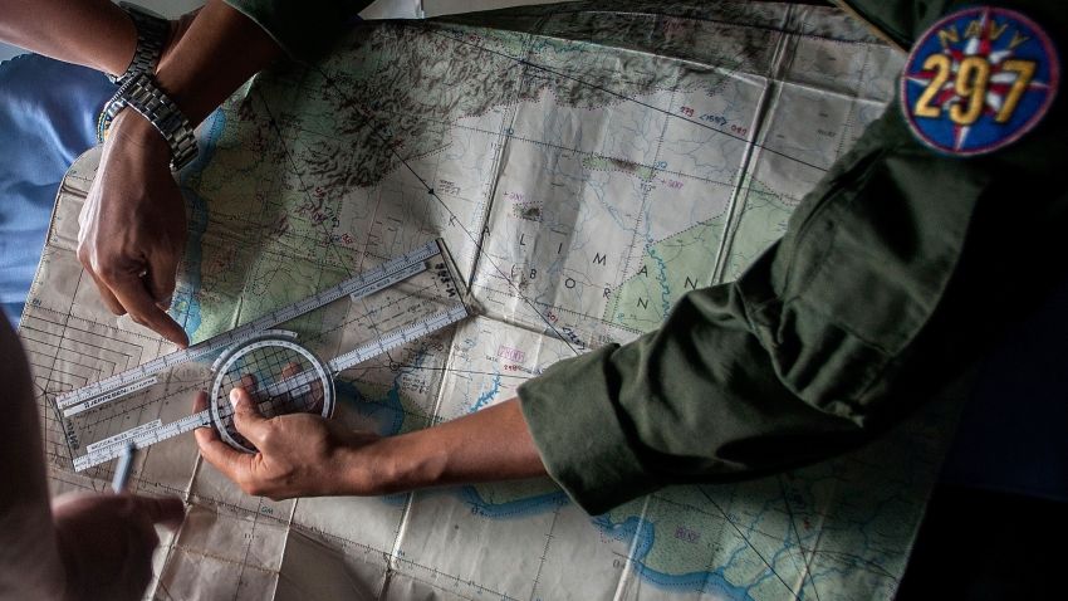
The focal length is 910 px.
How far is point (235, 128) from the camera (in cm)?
73.9
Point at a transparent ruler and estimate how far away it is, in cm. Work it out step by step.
Pixel: (267, 361)
Endpoints: (67, 440), (459, 282)
Size in the image = √((459 − 67)² + (440 − 282)²) = 423 px
Physical size ≈ 32.5 cm
Depth = focal length × physical size / size in the image = 910 × 32.5 / 423 = 69.9 cm
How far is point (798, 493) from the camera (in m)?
0.636
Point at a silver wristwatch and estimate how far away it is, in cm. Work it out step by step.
Pixel: (155, 115)
Endpoints: (118, 89), (196, 150)
Size in the image = √((196 − 118)² + (150 − 89)²) = 99 px
Physical size ≈ 7.4 cm
Depth = focal length × physical size / size in the image = 910 × 7.4 / 99 = 68.0 cm
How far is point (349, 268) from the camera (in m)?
0.713
